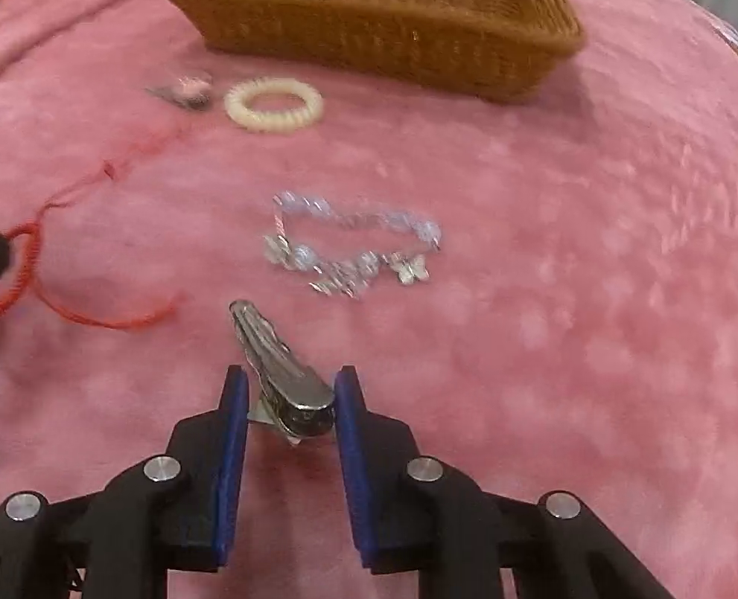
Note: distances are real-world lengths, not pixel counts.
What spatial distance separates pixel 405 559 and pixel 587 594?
33mm

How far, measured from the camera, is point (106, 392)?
13.2cm

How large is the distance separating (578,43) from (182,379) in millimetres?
260

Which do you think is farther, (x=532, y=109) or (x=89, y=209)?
(x=532, y=109)

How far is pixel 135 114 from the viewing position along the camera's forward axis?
23.0 cm

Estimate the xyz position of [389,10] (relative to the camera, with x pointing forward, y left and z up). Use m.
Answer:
(0.217, -0.017, 0.157)

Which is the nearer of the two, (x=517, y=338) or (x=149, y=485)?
(x=149, y=485)

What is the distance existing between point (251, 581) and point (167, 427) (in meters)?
0.054

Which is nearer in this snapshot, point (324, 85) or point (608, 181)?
point (608, 181)

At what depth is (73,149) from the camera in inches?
8.15

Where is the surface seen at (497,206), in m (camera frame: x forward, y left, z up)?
(0.205, -0.061, 0.042)

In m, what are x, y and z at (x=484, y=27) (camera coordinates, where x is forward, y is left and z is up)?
(0.213, -0.068, 0.144)

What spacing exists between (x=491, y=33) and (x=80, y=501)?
266 mm

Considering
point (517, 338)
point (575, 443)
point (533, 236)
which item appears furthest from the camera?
point (533, 236)

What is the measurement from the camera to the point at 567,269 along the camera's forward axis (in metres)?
0.186

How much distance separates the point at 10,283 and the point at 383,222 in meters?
0.162

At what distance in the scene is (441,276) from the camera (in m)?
0.177

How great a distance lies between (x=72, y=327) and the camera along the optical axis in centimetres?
14.3

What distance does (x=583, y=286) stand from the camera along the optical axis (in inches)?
7.14

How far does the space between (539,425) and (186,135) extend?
0.214 meters

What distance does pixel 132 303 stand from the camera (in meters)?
0.153

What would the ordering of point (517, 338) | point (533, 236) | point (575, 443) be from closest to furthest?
1. point (575, 443)
2. point (517, 338)
3. point (533, 236)

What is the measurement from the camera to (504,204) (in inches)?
8.11
